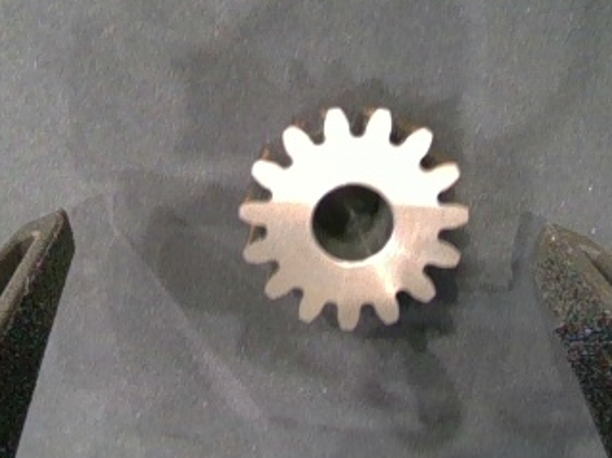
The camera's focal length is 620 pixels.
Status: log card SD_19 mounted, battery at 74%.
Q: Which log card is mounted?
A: The mounted log card is SD_19.
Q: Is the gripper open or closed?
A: The gripper is open.
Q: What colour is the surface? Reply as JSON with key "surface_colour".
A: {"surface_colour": "grey"}
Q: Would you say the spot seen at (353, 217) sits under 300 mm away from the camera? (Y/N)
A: Y
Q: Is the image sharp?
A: No, the image looks somewhat soft and grainy.
